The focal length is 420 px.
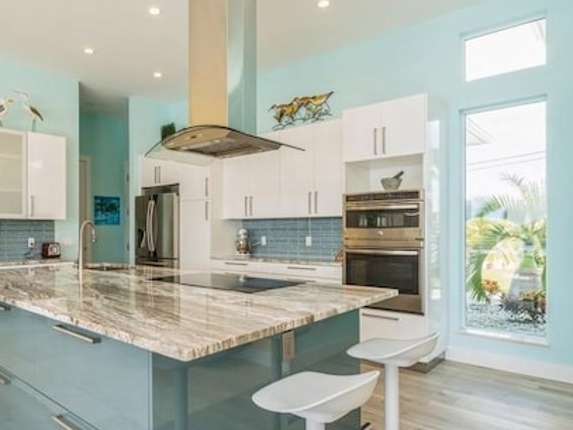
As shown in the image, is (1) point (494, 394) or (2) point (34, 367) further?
(1) point (494, 394)

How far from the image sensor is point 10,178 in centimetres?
416

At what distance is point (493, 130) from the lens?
158 inches

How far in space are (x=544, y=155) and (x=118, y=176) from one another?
603cm

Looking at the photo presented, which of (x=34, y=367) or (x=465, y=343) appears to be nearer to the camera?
(x=34, y=367)

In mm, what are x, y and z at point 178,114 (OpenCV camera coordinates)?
(-1713, -1558, 6416)

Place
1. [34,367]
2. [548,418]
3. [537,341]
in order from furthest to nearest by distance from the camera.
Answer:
[537,341]
[548,418]
[34,367]

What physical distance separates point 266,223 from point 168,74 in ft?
7.32

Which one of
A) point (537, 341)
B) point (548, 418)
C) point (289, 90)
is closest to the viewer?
point (548, 418)

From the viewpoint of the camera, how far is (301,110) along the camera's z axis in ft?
16.1

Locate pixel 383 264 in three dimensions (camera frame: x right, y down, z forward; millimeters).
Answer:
(820, 435, 3772)

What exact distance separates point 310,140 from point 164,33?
71.1 inches

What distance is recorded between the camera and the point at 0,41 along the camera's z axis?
12.9ft

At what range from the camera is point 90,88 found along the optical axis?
548 cm

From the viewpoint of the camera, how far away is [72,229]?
504 centimetres

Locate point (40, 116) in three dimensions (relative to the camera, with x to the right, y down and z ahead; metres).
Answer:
(-2.82, -1.13, 4.48)

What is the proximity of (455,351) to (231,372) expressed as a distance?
309 centimetres

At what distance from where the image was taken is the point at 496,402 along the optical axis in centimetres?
303

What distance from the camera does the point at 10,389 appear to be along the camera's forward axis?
1.86 metres

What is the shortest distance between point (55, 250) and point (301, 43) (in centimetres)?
364

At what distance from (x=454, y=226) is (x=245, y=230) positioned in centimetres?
238

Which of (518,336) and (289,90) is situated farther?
(289,90)

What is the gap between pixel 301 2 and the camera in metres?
3.68
